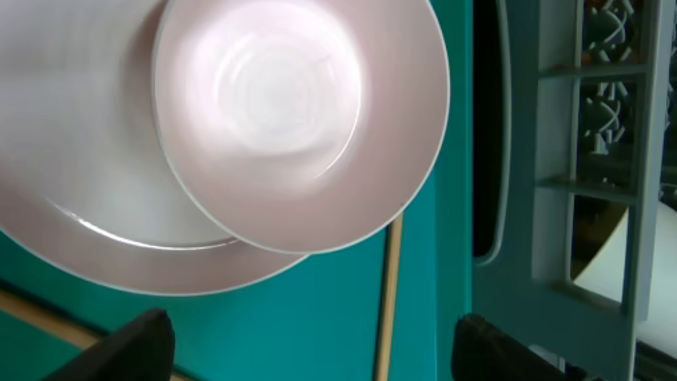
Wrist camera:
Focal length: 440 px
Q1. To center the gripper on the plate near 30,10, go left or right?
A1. left

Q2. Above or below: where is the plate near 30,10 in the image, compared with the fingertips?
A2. above

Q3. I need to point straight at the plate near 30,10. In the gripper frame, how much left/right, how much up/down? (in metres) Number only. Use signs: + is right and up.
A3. (-0.103, 0.058)

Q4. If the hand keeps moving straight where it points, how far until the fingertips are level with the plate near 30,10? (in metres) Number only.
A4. 0.096

